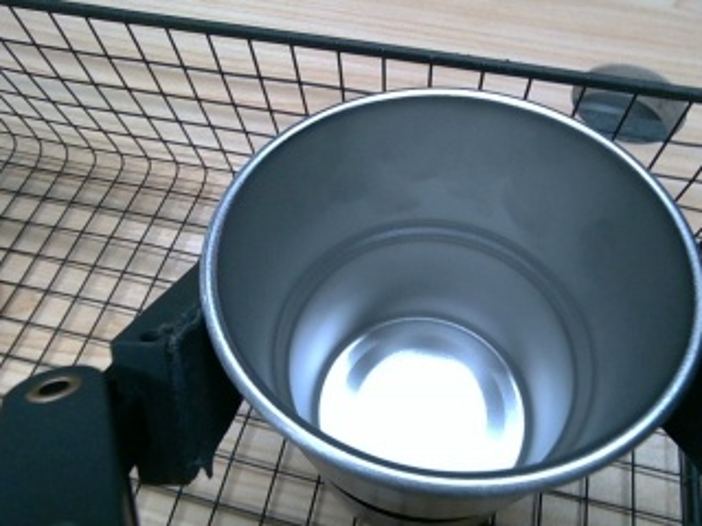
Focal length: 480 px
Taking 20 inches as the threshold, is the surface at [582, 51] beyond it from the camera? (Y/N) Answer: N
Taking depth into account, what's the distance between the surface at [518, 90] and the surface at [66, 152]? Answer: approximately 7.9 inches
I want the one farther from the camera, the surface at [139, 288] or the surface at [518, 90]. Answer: the surface at [518, 90]
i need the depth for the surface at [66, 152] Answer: approximately 8.5 inches
